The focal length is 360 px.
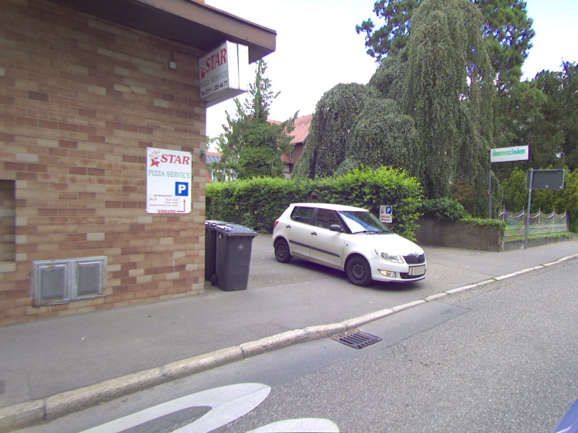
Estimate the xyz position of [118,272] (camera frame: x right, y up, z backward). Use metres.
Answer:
(-2.29, -0.73, -4.98)

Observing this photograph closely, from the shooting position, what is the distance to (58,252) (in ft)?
15.0

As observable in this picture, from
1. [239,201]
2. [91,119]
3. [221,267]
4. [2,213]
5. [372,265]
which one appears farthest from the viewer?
[239,201]

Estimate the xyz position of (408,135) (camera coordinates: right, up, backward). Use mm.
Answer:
(4063, 2645, -11999)

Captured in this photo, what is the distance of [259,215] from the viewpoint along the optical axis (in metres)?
16.4

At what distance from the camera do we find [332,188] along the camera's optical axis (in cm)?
1200

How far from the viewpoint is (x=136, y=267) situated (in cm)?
512

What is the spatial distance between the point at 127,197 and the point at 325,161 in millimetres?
9540

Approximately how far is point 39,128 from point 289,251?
5.53m

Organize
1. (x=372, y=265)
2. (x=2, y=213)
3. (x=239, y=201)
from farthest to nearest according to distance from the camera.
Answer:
(x=239, y=201), (x=372, y=265), (x=2, y=213)

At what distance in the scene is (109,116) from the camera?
4.84 metres

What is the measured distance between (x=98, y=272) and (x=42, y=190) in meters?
1.18

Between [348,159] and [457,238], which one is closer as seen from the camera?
[348,159]

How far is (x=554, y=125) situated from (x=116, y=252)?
31077 millimetres

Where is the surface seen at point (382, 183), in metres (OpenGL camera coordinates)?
(2.77, 0.93, -10.49)

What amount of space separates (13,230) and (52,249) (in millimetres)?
449

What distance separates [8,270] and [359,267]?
534cm

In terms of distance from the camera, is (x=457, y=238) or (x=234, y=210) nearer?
(x=457, y=238)

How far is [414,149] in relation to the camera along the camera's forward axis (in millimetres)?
12021

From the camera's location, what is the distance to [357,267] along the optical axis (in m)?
7.00

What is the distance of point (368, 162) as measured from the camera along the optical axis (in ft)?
39.9

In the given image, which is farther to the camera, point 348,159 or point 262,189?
point 262,189

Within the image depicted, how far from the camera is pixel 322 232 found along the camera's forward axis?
25.5 ft
